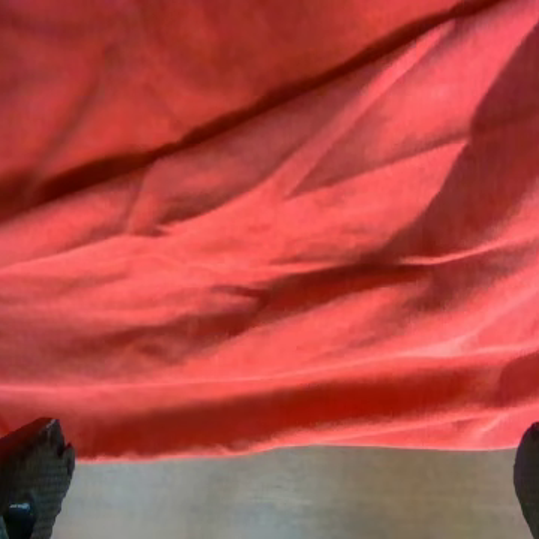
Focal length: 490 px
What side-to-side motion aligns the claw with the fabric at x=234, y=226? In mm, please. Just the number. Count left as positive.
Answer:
21
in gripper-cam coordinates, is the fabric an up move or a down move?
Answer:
up
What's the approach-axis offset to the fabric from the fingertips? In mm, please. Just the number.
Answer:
89
